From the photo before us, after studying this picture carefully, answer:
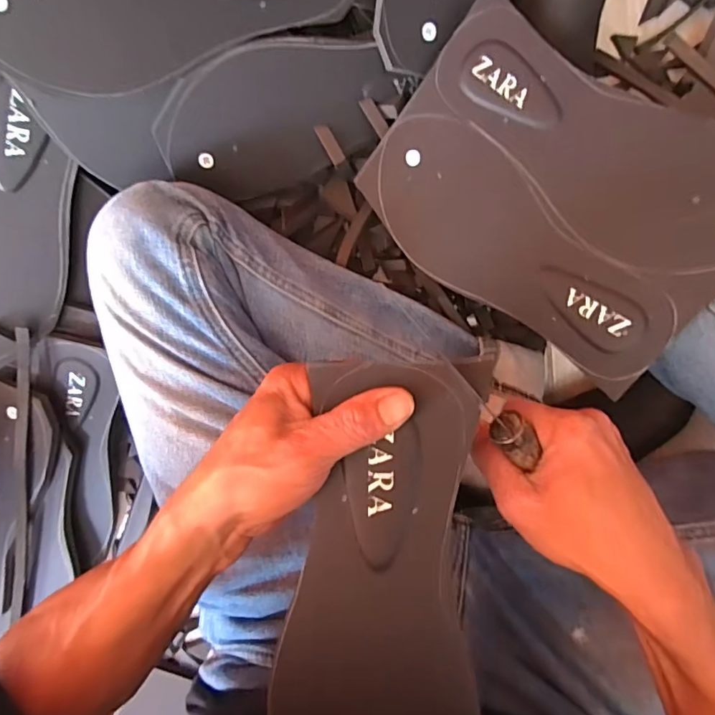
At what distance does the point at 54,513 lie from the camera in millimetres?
469

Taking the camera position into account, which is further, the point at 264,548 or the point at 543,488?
the point at 264,548

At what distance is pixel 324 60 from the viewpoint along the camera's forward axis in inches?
14.07

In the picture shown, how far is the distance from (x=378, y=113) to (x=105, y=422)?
0.355m

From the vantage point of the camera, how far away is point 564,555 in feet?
0.836

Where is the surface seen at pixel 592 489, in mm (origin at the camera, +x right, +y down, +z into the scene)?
(114, 64, 250)

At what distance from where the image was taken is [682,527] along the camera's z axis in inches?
13.63

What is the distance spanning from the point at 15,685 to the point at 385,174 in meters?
0.389

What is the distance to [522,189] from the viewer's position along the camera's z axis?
36.2 cm

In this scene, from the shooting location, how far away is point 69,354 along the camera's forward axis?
42.3 cm

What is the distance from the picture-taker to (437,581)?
0.249 metres

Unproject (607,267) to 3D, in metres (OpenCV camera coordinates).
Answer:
(0.175, -0.063, 0.356)

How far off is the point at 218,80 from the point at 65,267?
0.193 meters

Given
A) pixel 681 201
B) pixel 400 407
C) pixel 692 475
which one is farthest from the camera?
pixel 692 475

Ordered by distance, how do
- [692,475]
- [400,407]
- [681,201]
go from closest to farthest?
[400,407], [681,201], [692,475]

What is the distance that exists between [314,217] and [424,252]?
0.098 meters

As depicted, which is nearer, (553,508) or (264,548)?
(553,508)

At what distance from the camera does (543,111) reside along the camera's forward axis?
13.79 inches

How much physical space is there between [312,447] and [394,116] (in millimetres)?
276

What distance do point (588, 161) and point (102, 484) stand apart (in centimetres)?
49.0

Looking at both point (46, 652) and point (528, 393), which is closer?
point (46, 652)

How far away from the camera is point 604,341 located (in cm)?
36.0

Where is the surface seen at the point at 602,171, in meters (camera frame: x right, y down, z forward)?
(0.169, -0.130, 0.350)
